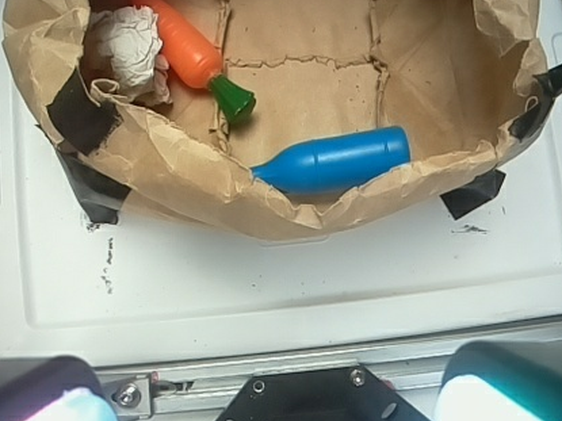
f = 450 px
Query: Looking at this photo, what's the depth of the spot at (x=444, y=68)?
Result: 309 millimeters
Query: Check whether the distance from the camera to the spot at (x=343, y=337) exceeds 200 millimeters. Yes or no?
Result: yes
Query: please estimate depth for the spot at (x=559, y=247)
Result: 303 millimeters
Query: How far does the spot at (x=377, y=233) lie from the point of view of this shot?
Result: 302 millimeters
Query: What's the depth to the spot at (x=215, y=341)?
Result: 291 millimeters
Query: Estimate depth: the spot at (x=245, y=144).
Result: 301 millimeters
